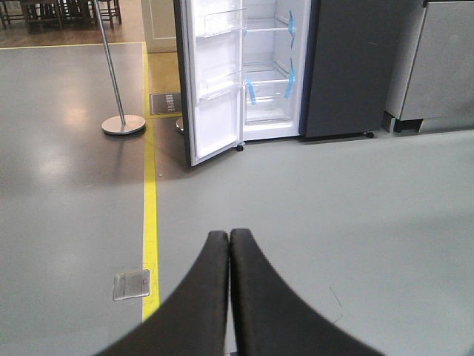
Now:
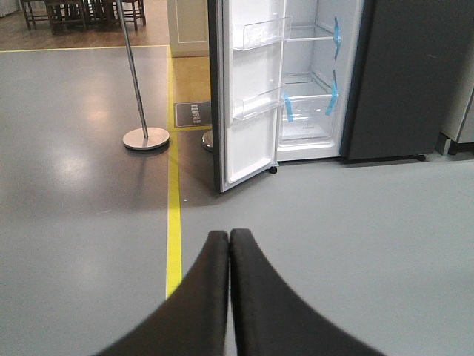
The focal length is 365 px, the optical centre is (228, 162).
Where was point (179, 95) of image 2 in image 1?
[154, 86]
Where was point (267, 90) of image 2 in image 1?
[230, 73]
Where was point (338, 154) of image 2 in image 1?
[297, 133]
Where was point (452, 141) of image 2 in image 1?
[396, 119]
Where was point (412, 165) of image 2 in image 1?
[363, 141]
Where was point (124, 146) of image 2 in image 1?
[103, 132]
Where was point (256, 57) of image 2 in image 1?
[218, 44]
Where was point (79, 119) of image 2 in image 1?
[59, 109]
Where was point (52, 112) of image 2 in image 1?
[32, 104]
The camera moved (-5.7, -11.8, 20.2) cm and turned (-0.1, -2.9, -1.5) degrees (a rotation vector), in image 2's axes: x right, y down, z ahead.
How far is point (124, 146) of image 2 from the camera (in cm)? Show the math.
Match in image 1: (103, 132)
Lens distortion: small
Without the rotation = (103, 132) rotated by (0.1, 2.9, 1.5) degrees = (124, 129)
Disparity in y = 129 - 146 = -17 px
Pixels from centre = 129 - 162 = -33 px
Depth = (focal length * move down - pixels from centre * move ahead) / disparity = (365 * (-11.8) - (-33) * 20.2) / (-17) = (-4307 - (-666.6)) / (-17) = -3640.4 / (-17) = 214.1 cm
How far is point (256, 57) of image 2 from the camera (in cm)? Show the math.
Match in image 1: (218, 44)
Lens distortion: small
Without the rotation = (218, 44) rotated by (0.1, 2.9, 1.5) degrees = (240, 43)
Disparity in x = 240 - 256 = -16 px
Pixels from centre = 240 - 228 = 12 px
Depth = (focal length * move right - pixels from centre * move ahead) / disparity = (365 * (-5.7) - 12 * 20.2) / (-16) = (-2080.5 - 242.4) / (-16) = -2322.9 / (-16) = 145.2 cm
